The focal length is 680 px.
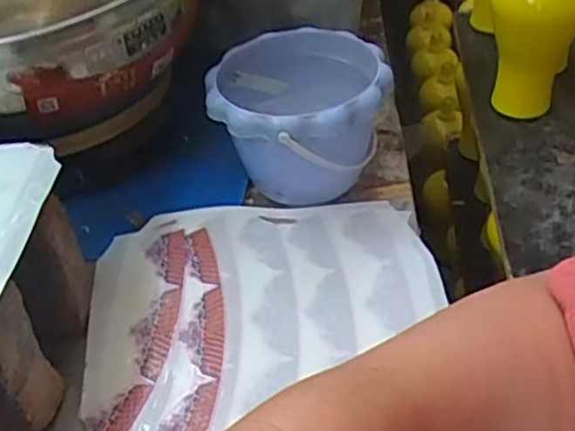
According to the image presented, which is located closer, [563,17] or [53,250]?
[53,250]

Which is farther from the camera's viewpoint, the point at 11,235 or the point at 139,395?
the point at 139,395

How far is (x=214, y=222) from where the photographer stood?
23.48 inches

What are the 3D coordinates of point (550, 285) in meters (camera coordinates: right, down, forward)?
(0.125, 0.033, 0.321)

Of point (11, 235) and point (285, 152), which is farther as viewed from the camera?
point (285, 152)

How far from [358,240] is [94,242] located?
237 millimetres

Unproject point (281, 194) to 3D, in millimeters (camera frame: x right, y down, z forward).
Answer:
(-5, -19, 624)

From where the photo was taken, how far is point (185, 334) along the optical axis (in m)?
0.528

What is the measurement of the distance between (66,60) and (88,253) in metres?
0.183

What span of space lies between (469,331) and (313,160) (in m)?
0.291

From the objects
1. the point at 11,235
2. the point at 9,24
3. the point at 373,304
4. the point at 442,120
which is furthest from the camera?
the point at 442,120

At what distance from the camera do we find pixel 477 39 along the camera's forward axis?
3.635ft

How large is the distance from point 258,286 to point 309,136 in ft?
0.422

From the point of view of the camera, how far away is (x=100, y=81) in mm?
539

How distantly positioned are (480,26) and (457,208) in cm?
30.1

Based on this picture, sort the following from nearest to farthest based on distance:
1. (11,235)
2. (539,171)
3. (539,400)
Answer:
(539,400)
(11,235)
(539,171)

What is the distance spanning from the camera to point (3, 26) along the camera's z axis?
64.1 cm

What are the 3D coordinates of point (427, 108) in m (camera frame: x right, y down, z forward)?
(0.359, -0.276, 1.739)

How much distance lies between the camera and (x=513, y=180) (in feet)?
2.493

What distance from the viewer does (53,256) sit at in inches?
18.92

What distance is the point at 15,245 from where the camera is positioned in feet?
1.398

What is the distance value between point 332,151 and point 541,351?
295mm

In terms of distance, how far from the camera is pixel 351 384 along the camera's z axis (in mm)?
234
